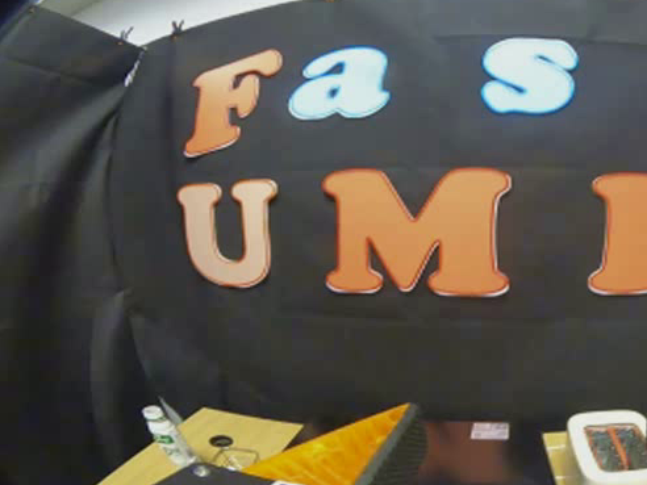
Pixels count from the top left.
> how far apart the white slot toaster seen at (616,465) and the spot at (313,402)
0.691 m
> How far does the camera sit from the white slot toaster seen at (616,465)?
0.391 m
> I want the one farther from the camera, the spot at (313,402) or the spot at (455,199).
The spot at (313,402)
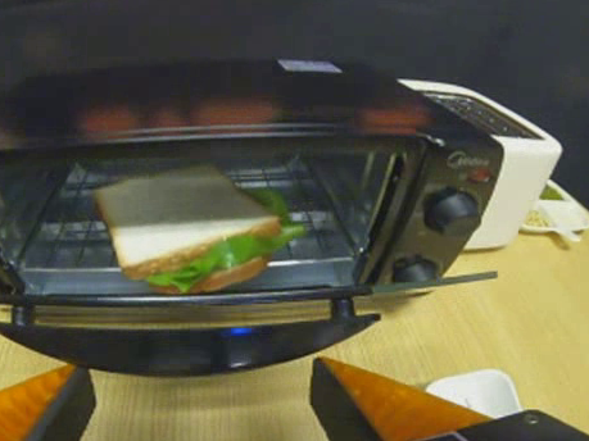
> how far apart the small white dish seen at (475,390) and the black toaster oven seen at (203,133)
0.261 m
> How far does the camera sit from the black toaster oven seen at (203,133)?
0.213 m
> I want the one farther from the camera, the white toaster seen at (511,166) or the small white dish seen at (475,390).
The white toaster
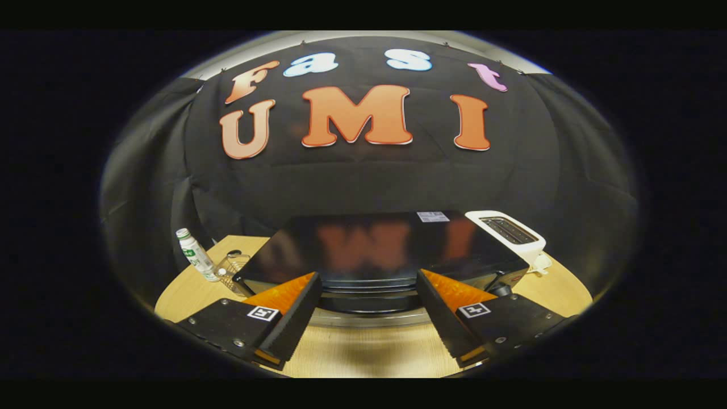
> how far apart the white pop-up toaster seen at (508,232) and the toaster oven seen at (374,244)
0.304 m
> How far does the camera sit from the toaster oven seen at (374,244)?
0.242 m
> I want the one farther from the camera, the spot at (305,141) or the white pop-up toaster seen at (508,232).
The spot at (305,141)
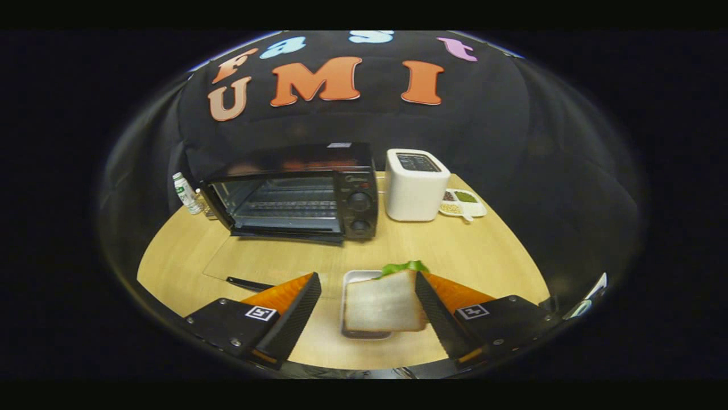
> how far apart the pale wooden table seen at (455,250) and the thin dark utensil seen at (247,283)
0.436 m
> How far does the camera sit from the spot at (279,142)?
0.706 m
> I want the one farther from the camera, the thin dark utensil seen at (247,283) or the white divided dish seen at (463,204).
The white divided dish
